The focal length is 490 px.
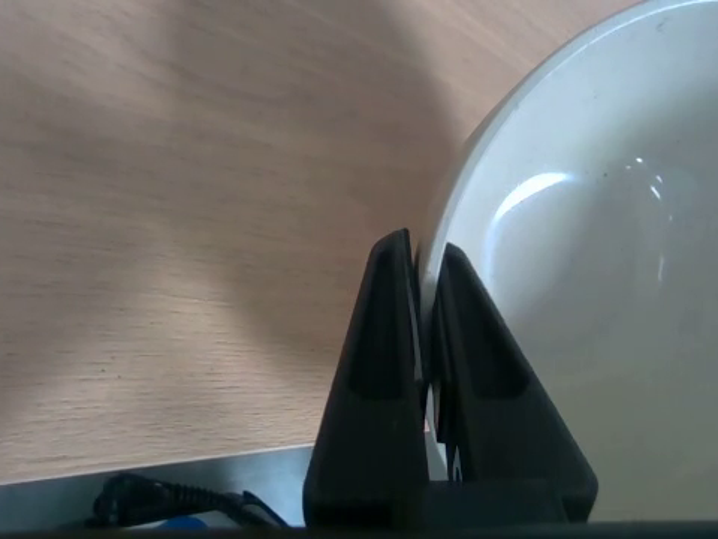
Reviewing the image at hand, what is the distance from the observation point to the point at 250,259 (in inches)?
5.50

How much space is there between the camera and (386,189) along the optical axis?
179 mm

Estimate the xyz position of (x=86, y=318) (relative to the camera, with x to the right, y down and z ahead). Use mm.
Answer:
(-61, 11, 112)

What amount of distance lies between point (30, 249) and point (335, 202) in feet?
0.28

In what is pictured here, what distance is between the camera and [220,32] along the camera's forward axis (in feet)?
0.48

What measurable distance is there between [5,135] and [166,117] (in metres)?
0.04

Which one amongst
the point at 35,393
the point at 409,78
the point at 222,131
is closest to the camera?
the point at 35,393

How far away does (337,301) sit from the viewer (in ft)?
0.51

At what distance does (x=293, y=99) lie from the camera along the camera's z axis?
15.9 centimetres

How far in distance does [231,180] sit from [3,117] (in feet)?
0.17

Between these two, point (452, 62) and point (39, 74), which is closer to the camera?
point (39, 74)

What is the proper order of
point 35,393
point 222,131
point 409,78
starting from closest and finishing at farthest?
point 35,393, point 222,131, point 409,78

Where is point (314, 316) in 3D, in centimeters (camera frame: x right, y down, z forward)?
(-1.3, 1.4, 15.0)

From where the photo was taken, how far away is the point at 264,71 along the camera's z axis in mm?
154

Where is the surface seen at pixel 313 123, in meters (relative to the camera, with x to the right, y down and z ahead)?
(-0.015, -0.048, 0.163)

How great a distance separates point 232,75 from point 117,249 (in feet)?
0.21

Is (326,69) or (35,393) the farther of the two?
(326,69)

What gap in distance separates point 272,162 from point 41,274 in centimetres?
6.9

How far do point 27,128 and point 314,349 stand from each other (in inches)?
3.54

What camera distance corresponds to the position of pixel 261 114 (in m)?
0.15

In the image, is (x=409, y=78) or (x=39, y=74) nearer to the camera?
(x=39, y=74)

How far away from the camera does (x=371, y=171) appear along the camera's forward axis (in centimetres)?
17.5

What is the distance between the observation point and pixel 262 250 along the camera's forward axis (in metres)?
0.14
